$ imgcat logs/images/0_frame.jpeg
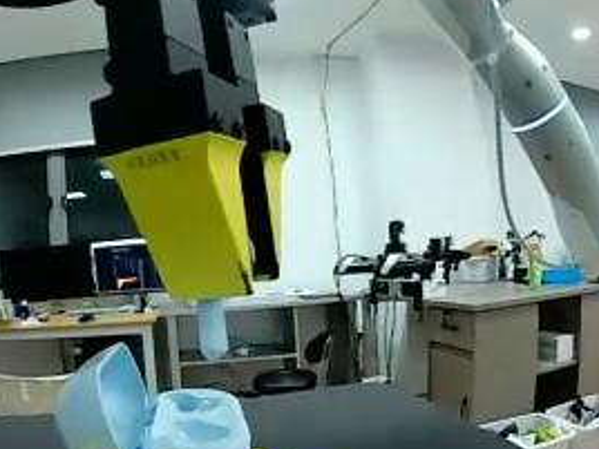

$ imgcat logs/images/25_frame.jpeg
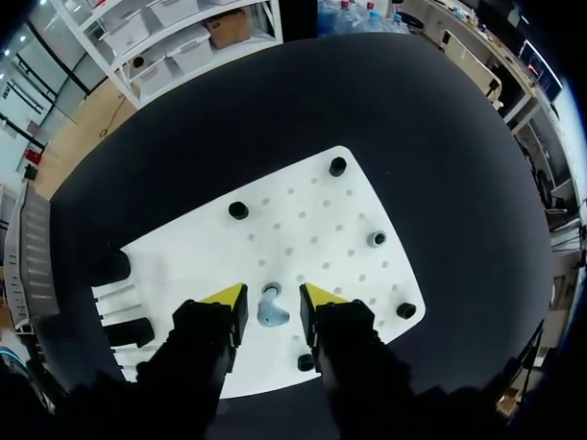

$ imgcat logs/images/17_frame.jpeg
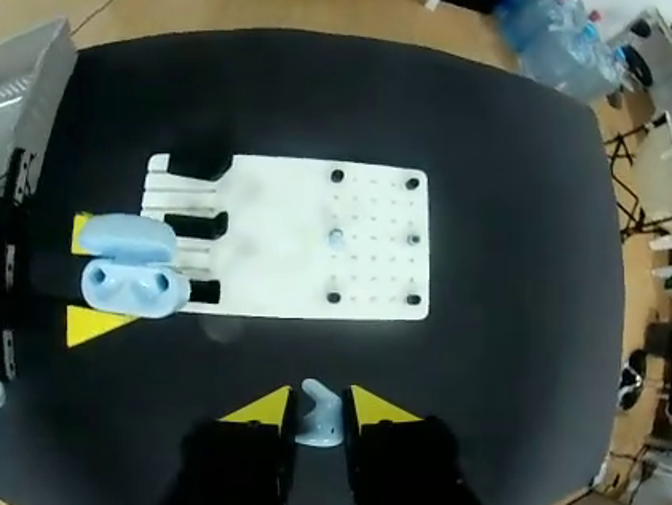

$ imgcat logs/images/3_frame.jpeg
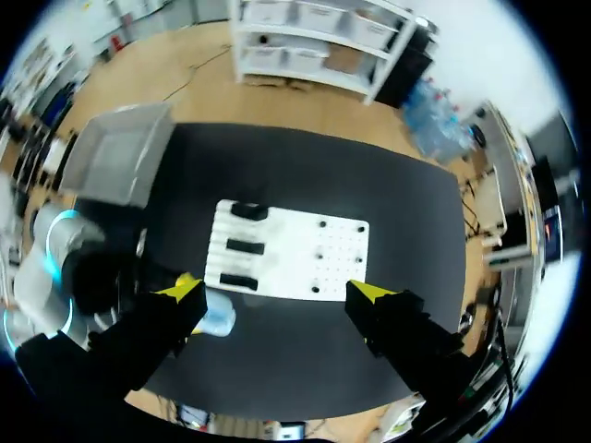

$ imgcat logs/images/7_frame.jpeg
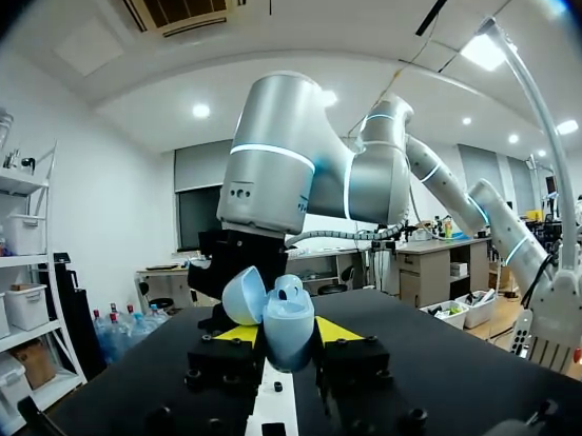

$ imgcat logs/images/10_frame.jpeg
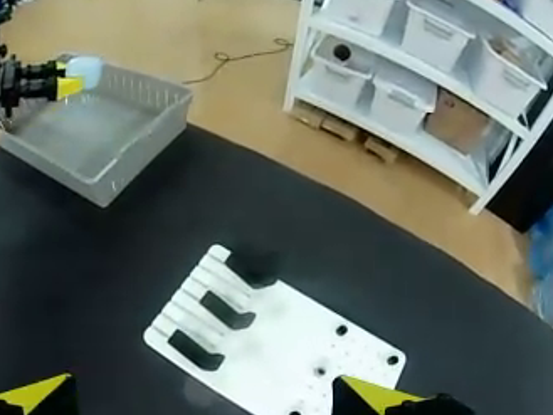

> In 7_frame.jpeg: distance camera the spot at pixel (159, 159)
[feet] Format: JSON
{"value_ft": 9.8}
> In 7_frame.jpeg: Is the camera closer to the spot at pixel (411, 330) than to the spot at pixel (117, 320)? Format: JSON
{"value": true}
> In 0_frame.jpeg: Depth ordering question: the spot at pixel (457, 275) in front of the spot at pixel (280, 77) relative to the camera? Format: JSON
{"value": true}
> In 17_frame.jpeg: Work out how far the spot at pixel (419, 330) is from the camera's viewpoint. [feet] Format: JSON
{"value_ft": 1.1}
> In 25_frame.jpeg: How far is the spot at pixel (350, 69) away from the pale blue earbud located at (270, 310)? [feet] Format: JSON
{"value_ft": 0.8}
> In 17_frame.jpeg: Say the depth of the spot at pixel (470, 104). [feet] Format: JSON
{"value_ft": 1.3}
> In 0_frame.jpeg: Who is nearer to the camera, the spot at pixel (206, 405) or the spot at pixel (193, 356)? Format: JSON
{"value": "spot at pixel (206, 405)"}
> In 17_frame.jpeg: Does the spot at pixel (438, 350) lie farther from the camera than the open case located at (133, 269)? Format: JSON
{"value": true}
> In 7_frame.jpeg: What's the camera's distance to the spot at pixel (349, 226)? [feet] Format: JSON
{"value_ft": 10.0}
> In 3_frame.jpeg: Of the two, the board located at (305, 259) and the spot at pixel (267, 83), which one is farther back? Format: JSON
{"value": "spot at pixel (267, 83)"}
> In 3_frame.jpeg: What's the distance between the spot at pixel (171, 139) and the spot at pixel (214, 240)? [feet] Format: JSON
{"value_ft": 0.9}
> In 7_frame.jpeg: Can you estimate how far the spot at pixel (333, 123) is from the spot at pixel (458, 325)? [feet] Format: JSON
{"value_ft": 9.2}
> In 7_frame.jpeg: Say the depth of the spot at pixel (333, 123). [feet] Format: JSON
{"value_ft": 9.4}
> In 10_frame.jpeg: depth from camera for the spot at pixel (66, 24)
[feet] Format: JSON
{"value_ft": 7.8}
